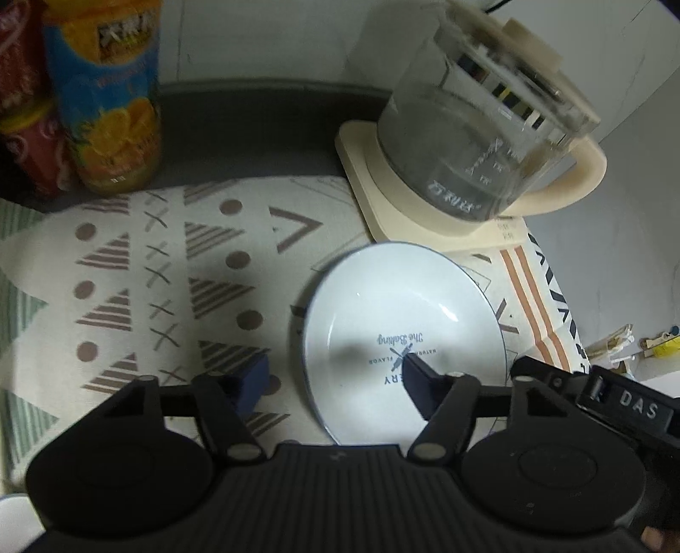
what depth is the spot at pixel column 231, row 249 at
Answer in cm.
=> 22.3 centimetres or so.
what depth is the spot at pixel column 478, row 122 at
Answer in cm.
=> 17.1 centimetres or so.
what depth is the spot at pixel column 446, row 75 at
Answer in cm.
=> 16.8 centimetres or so.
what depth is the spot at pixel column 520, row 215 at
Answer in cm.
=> 28.9 centimetres or so.
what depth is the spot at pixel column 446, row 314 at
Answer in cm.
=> 25.2 centimetres or so.
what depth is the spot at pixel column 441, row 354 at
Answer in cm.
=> 24.6 centimetres or so.
